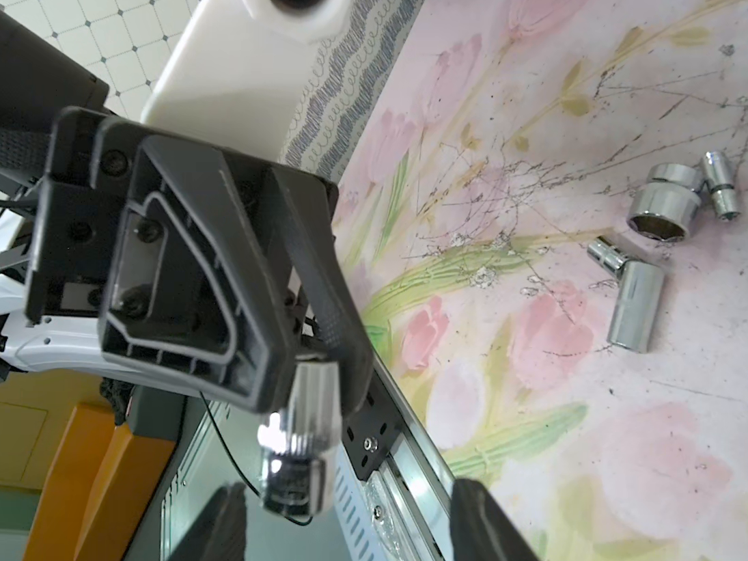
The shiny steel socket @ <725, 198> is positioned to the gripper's right.
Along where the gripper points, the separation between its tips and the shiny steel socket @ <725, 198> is 0.166 m.
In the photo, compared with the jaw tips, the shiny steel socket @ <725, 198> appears higher.
